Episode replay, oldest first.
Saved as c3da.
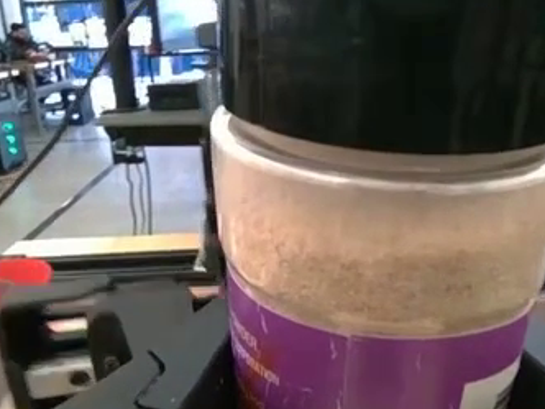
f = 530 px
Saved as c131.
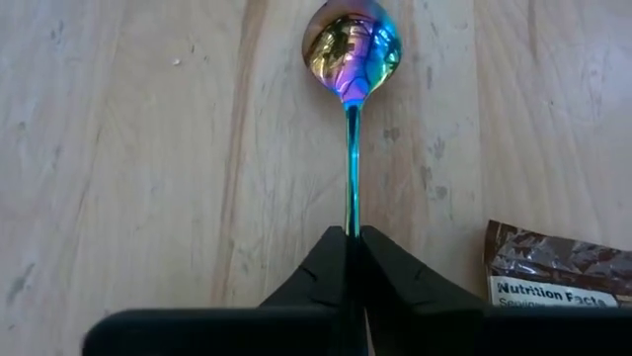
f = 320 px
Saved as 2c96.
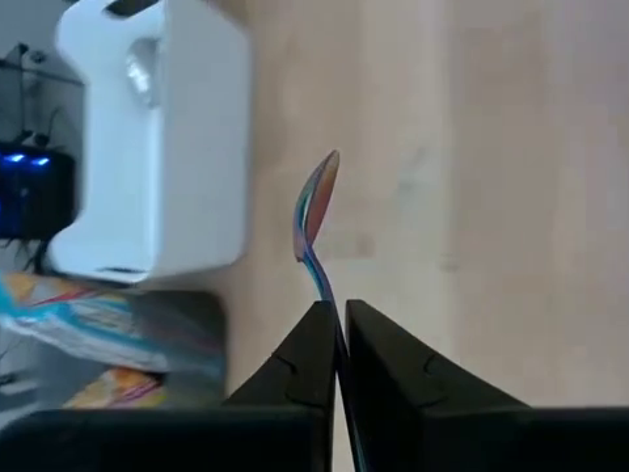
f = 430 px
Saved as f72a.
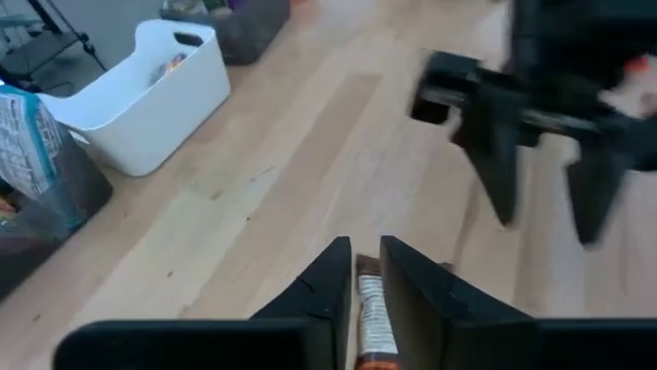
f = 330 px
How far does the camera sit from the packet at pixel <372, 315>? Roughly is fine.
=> approximately 240 millimeters
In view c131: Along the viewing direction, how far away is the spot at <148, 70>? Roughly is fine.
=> approximately 106 millimeters
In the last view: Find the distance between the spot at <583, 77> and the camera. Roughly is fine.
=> approximately 202 millimeters
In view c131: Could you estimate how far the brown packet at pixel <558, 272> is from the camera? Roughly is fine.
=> approximately 96 millimeters
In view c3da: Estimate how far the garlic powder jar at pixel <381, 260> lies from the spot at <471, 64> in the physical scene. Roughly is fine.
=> approximately 21 millimeters
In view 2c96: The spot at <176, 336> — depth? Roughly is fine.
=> approximately 282 millimeters
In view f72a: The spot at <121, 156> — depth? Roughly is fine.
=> approximately 351 millimeters
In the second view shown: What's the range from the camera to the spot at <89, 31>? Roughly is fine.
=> approximately 106 millimeters
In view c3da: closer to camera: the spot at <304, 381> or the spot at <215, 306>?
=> the spot at <304, 381>
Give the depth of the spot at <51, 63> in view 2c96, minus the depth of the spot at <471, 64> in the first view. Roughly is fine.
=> 2382 millimeters
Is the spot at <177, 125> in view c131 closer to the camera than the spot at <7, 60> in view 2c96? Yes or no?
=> yes
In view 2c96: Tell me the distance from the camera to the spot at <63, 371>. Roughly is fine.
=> approximately 341 millimeters
